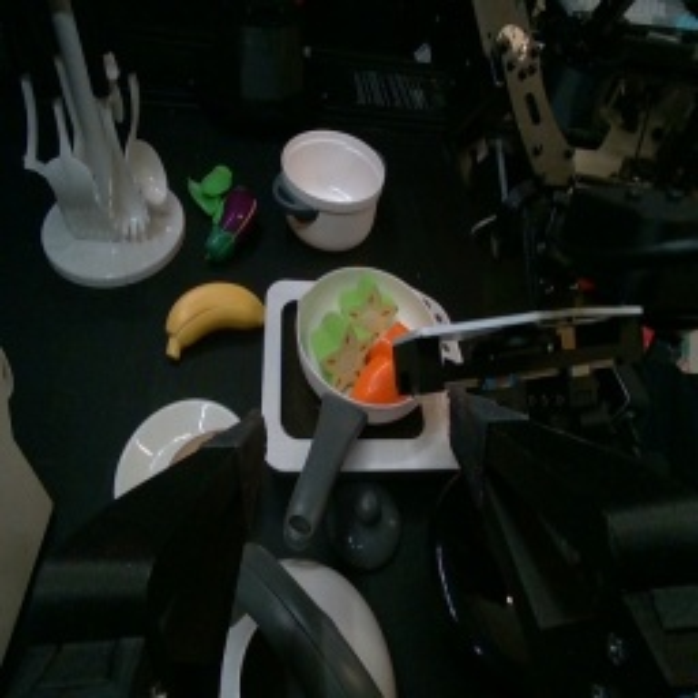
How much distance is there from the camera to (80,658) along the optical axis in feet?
0.223

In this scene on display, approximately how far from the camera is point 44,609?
0.223 feet

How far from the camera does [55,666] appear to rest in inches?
2.66

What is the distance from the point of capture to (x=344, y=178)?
46.7cm

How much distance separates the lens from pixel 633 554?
0.232 ft

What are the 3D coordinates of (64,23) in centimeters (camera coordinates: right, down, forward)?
(-21.3, -18.4, 31.6)

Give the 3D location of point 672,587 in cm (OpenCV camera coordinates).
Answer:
(5.4, 3.0, 7.1)

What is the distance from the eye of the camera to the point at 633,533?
0.235 feet

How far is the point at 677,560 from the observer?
71 mm

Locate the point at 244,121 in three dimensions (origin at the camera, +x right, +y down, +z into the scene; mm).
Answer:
(-138, -225, 552)

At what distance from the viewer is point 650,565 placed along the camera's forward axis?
0.232 ft

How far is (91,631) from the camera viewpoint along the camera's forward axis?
6.8 cm
